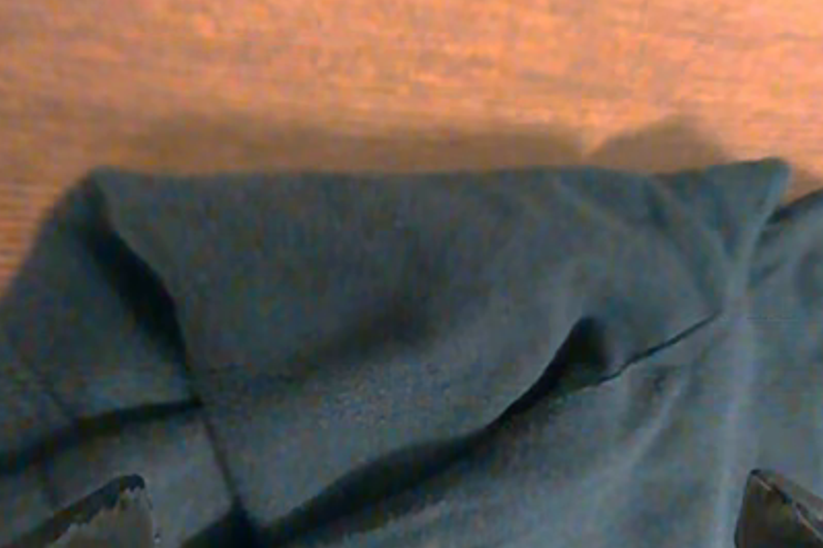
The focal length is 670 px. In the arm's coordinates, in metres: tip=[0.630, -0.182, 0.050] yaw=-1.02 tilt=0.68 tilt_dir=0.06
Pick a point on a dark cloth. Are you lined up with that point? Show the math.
Dark cloth: pixel (442, 384)
Where the gripper would land, going straight down: (382, 473)
Error right in the image ≈ 0.010 m
Error up in the image ≈ 0.018 m
Image right, in the arm's axes = (cos(yaw), sin(yaw)) = (cos(-1.02), sin(-1.02)) = (0.523, -0.852)
Image up, in the arm's axes = (-sin(yaw), cos(yaw)) = (0.852, 0.523)
Move = error right × image right + error up × image up = 0.010 × (0.523, -0.852) + 0.018 × (0.852, 0.523) = (0.021, 0.001) m
Target = tip + move = (0.630, -0.182) + (0.021, 0.001) = (0.651, -0.181) m
Length of the move = √(0.021² + 0.001²) = 0.021 m
Lined up (within 0.02 m)? 0.021 ≥ 0.02, so no
